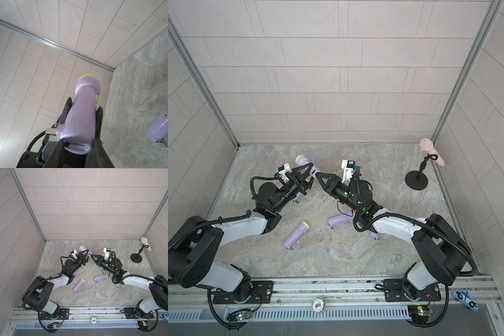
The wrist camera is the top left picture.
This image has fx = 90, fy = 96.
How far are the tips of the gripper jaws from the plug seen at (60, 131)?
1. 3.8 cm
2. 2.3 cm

2

